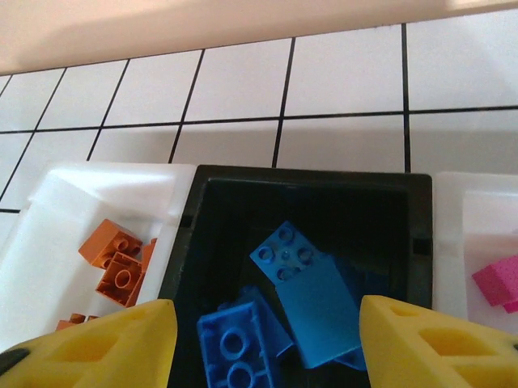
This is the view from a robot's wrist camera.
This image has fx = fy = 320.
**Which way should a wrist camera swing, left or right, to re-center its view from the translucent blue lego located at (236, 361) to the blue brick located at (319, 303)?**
right

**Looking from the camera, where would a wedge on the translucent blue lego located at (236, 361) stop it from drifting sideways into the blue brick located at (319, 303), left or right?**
right

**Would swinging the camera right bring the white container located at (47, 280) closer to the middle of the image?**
no

